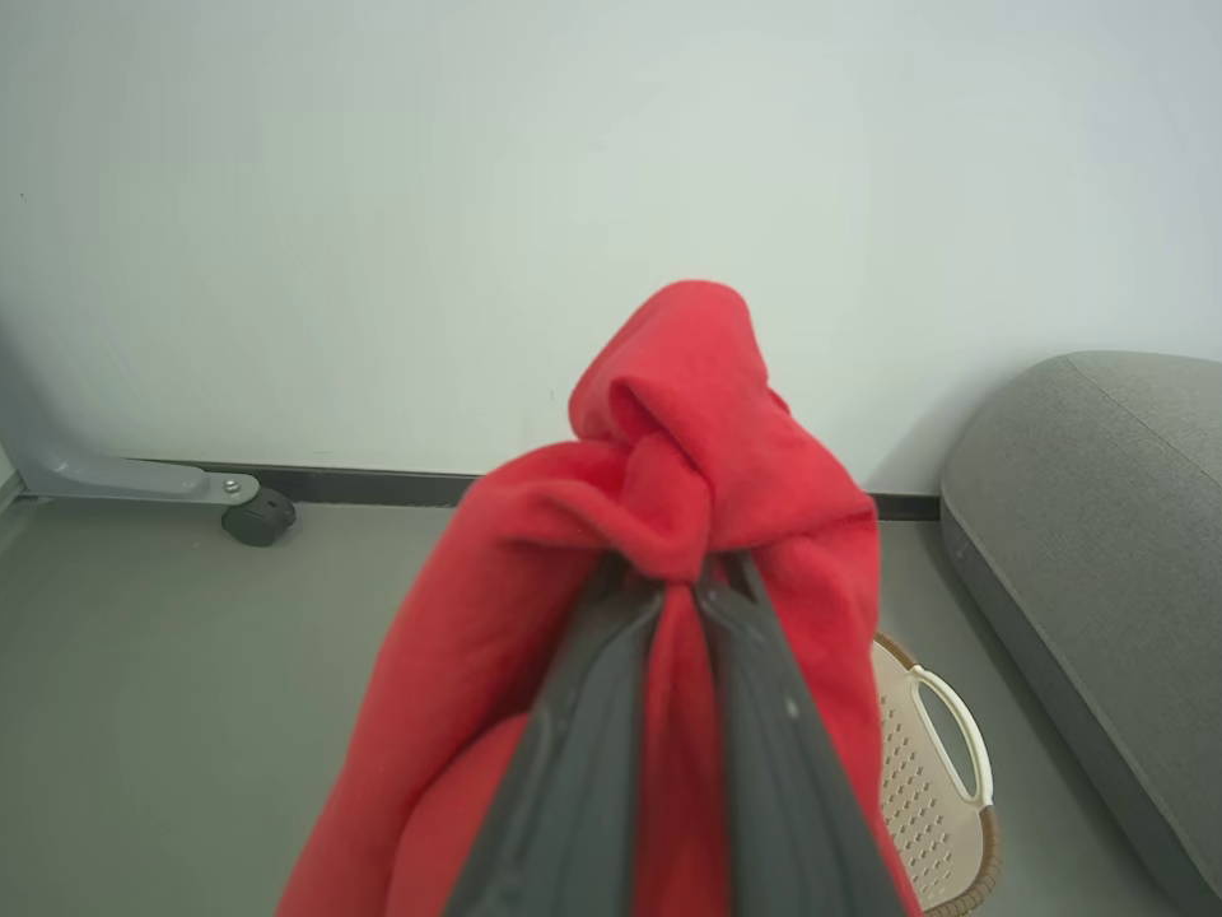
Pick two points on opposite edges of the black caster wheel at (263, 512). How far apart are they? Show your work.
Physical size ~ 6.4 cm
Endpoints: (237, 539), (281, 495)
Apparent size = sqrt((281 - 237)**2 + (539 - 495)**2) = 62 px
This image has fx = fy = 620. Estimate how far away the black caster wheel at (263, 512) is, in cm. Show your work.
Depth = focal length * physical size / apparent size = 620 * 6.4 / 62 = 64.0 cm
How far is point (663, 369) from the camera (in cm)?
9.4
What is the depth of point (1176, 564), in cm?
50.1
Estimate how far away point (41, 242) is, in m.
0.48
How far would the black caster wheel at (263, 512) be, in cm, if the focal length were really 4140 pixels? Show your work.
Depth = focal length * physical size / apparent size = 4140 * 6.4 / 62 = 427.4 cm
